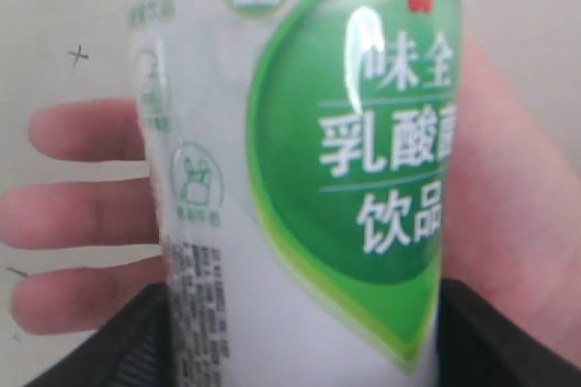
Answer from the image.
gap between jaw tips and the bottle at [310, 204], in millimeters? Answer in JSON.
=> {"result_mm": 47}
